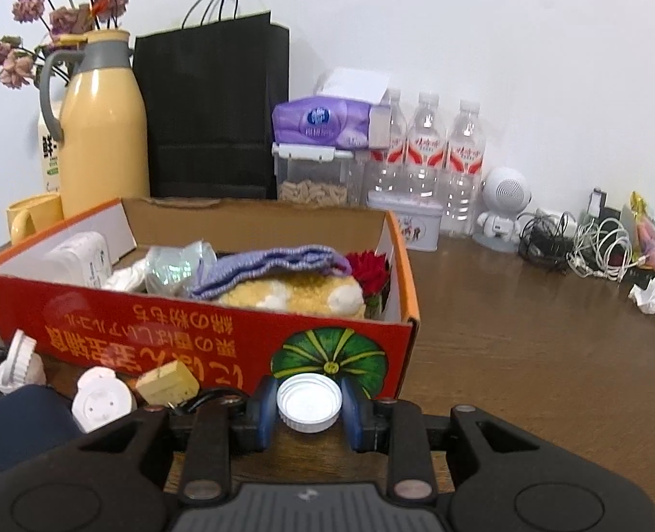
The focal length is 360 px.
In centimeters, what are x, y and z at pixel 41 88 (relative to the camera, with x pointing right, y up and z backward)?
(-35.5, 23.9, -30.4)

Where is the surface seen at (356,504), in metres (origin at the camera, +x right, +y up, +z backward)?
(0.005, -0.039, -0.049)

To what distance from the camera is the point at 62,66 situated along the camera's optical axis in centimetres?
44.8

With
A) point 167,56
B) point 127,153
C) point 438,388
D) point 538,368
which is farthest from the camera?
point 167,56

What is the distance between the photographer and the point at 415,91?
1.738 feet

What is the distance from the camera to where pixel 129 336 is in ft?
0.60

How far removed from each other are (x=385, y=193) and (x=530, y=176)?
0.28 meters

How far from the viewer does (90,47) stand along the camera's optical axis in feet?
1.11

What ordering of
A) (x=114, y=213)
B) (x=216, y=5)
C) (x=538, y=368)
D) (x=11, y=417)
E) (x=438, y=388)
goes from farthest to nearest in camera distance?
(x=216, y=5) > (x=114, y=213) > (x=538, y=368) > (x=438, y=388) > (x=11, y=417)

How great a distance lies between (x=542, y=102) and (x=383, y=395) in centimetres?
58.9

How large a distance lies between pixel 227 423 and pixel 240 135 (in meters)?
0.48

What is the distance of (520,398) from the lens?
0.710ft

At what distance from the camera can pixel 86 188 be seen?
393 millimetres

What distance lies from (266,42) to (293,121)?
127mm

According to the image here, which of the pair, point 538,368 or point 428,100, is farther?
point 428,100

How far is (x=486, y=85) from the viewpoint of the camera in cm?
50.6

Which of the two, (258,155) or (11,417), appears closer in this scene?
(11,417)

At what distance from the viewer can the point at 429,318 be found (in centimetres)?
31.5

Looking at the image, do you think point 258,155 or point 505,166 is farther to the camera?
point 505,166

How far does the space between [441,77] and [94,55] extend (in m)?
0.52

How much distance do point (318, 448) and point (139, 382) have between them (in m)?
0.11

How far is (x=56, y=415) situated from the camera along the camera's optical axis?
135 millimetres

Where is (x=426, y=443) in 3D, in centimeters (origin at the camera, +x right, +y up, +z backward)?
(2.3, -3.9, -7.1)
